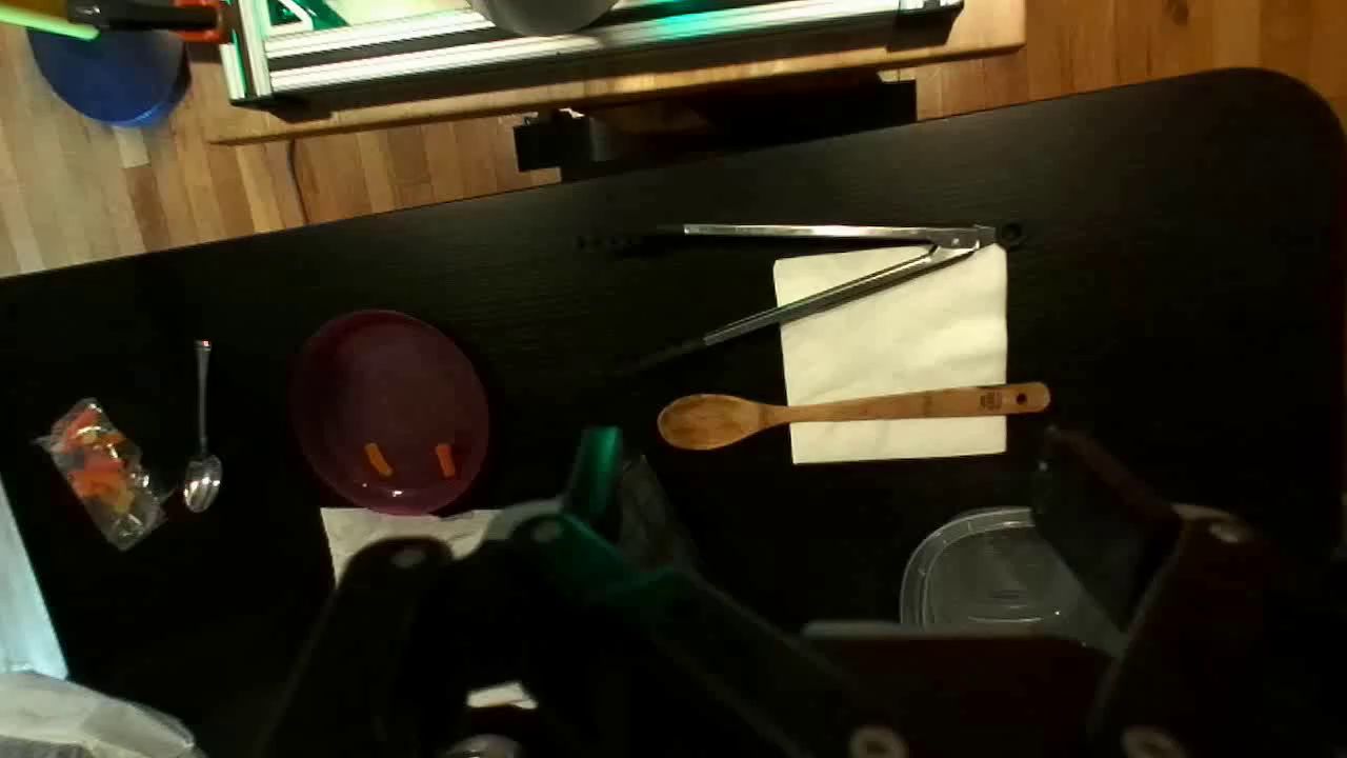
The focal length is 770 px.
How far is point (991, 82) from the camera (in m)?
1.196
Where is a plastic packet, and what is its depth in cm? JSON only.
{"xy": [101, 474], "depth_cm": 74.8}
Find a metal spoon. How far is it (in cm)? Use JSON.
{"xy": [203, 432], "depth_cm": 72.8}
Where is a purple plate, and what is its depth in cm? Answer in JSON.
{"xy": [389, 370], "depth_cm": 68.1}
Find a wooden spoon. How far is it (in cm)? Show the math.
Pixel: (851, 409)
Edge pixels: (657, 423), (1045, 410)
Size in the image = sqrt((1045 - 657)**2 + (423 - 410)**2) = 388 px
Actual size ~ 30.0 cm
Depth = focal length * actual size / size in the image = 770 * 30.0 / 388 = 59.5 cm
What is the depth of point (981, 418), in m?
0.595
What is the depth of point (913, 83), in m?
1.119
